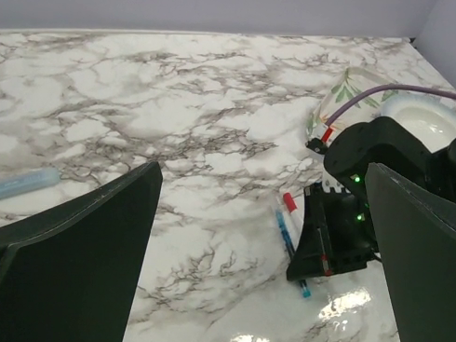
how far to the light blue pen located at [288, 239] from the fingertips
In cm, please. Format: JSON
Answer:
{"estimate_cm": 36}
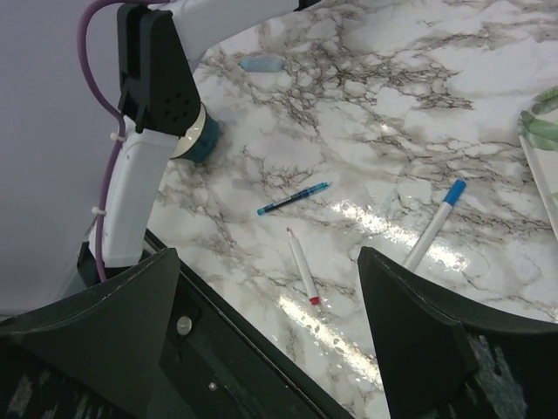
how far to the blue cap located at [458, 188] from the fingertips
In cm, please. Format: JSON
Answer:
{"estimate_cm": 31}
